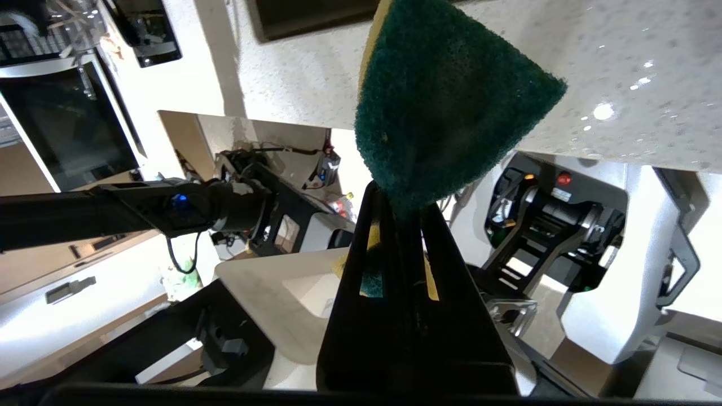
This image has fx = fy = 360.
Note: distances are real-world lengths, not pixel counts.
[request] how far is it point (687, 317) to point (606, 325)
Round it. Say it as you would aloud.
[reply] Thirty centimetres
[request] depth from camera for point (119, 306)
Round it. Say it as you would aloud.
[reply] Three hundred three centimetres
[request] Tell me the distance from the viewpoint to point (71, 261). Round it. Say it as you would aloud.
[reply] Two hundred eighty-eight centimetres
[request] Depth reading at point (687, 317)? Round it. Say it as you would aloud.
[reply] Ninety-nine centimetres
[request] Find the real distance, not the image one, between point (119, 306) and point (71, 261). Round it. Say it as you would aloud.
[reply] Fifty-one centimetres
